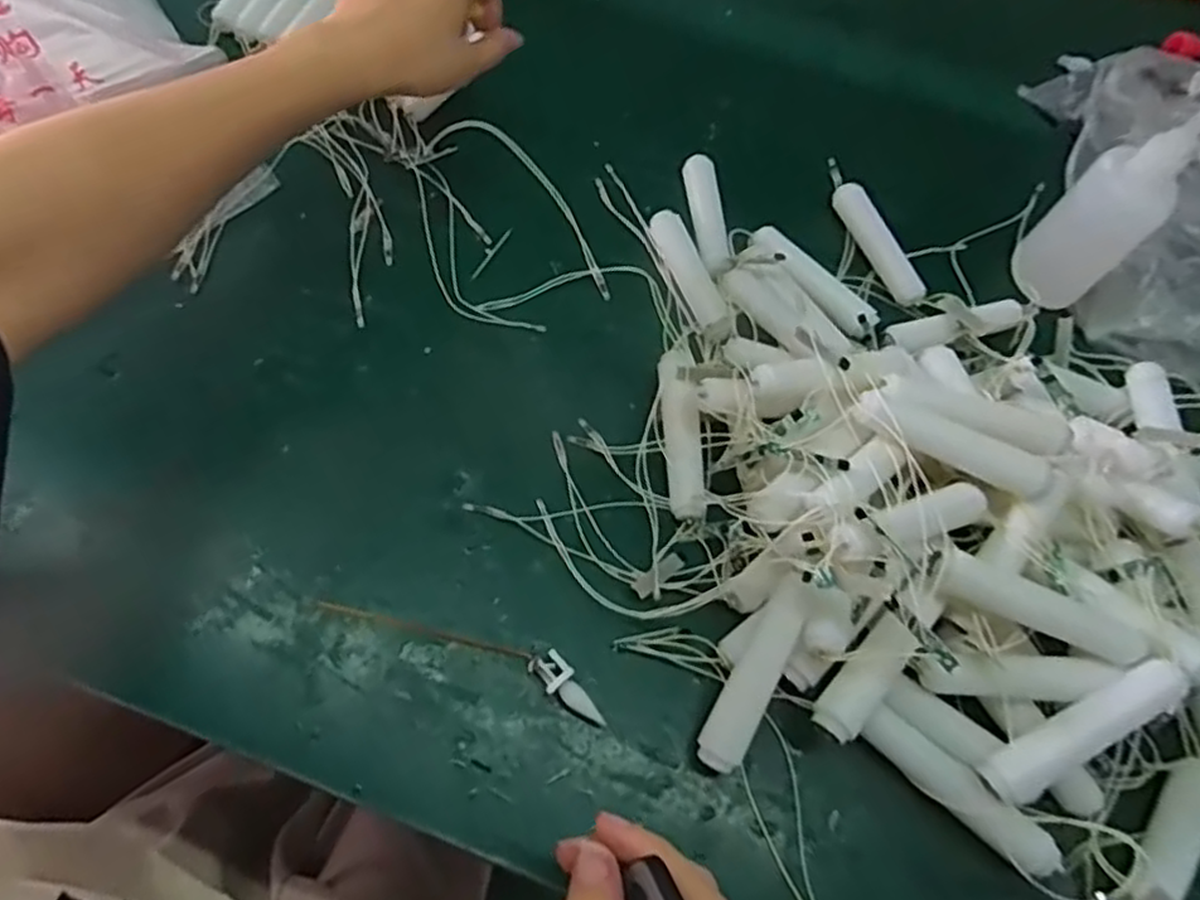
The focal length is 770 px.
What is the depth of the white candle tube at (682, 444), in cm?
39.0
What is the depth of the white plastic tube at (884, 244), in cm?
48.1
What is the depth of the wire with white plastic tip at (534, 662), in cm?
34.9
